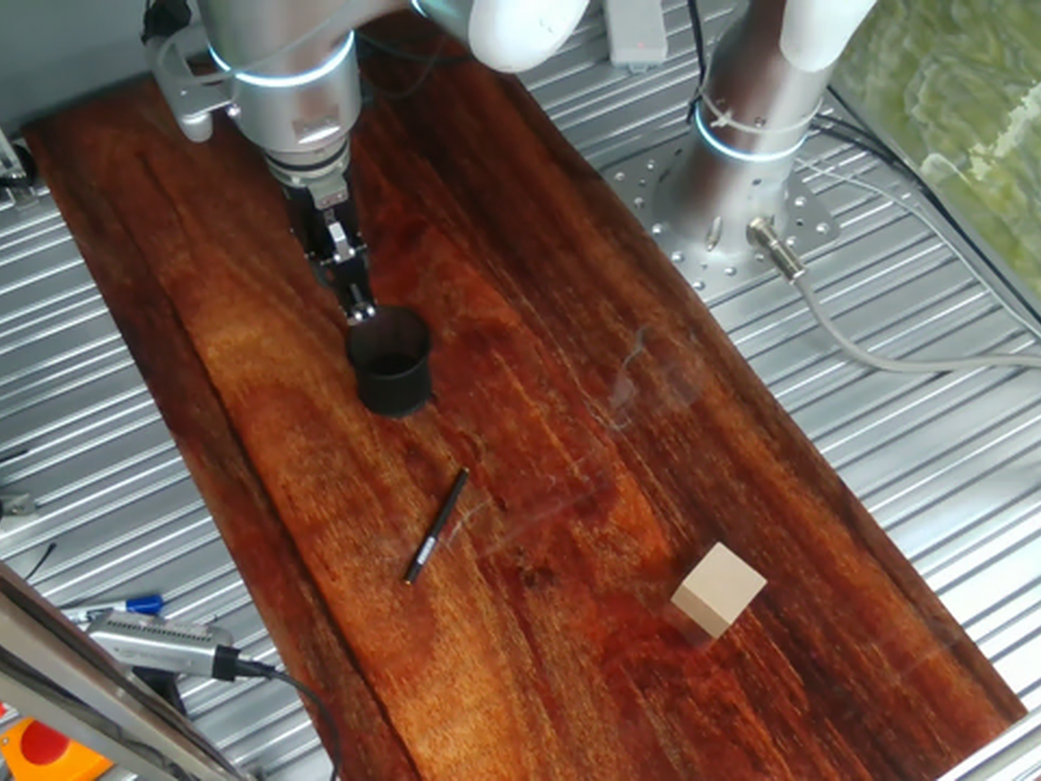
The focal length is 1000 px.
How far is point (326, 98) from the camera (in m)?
0.71
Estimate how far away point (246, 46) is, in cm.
65.1
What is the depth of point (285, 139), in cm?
73.0
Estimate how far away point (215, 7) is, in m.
0.63
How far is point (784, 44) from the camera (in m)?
0.94
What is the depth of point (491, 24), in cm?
61.7
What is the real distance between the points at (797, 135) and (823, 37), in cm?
14.6
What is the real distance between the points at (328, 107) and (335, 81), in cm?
2.1
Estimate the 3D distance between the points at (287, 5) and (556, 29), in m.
0.17
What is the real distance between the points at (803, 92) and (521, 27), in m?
0.48
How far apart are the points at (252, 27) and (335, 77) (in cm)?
7.8
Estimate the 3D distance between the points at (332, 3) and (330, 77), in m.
0.06
